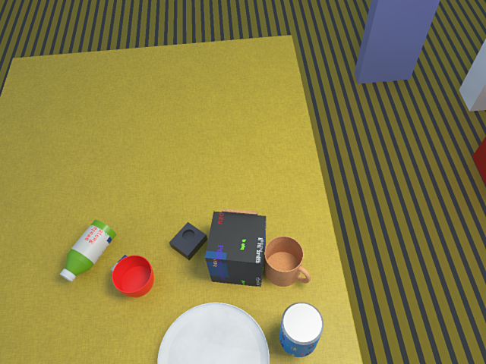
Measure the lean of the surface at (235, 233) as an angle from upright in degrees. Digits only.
90
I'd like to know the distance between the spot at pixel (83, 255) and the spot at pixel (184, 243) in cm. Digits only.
21.0
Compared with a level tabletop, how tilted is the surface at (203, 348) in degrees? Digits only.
0
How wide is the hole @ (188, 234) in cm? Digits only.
2.7
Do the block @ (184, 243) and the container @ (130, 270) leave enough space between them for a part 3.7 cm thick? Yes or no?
yes
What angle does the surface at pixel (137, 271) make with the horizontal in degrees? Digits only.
0
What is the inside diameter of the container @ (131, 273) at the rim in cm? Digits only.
7.8
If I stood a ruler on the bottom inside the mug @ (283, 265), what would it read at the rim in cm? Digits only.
7.6
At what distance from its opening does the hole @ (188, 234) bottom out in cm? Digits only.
1.0
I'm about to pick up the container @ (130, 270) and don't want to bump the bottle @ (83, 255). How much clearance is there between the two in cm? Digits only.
5.8
